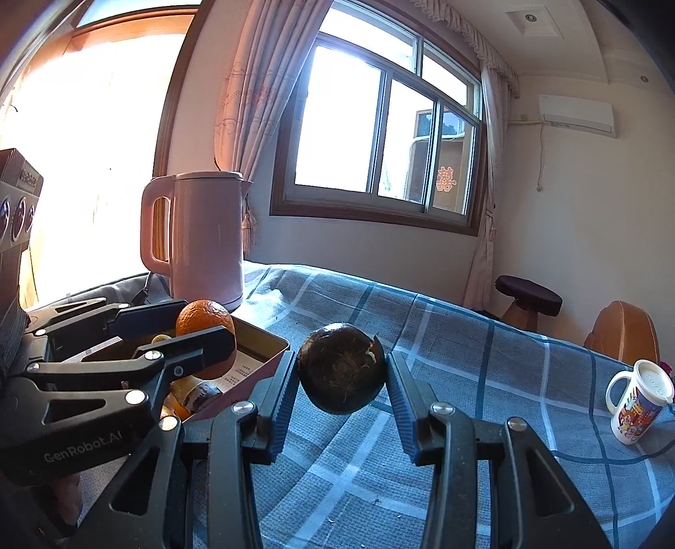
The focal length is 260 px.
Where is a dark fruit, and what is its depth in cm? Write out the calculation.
Location: (341, 365)
Endpoints: (302, 385), (382, 349)
Span in pixels = sqrt((382 - 302)^2 + (385 - 349)^2) = 88 px
True span: about 4.0 cm
Depth = focal length * true span / span in pixels = 260 * 4.0 / 88 = 11.8 cm
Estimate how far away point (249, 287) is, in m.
0.488
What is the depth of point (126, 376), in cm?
6.6
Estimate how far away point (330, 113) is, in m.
1.155
